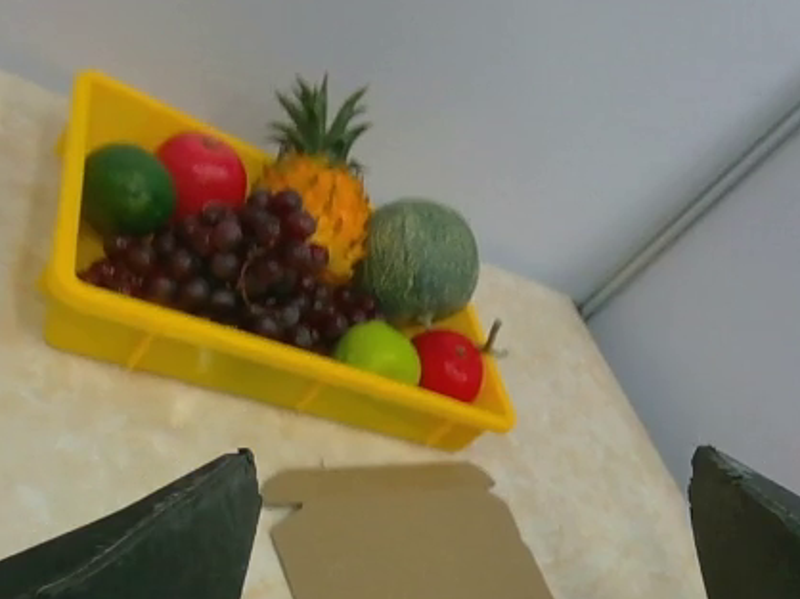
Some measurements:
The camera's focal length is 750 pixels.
Operator: Is the green apple to the left or right of the gripper in the image?
[A] right
[B] left
Robot: B
Operator: With the yellow tray at (104, 324) as the goal, is the required motion of the green apple to the left or to the right in the image?
[A] left
[B] right
Robot: A
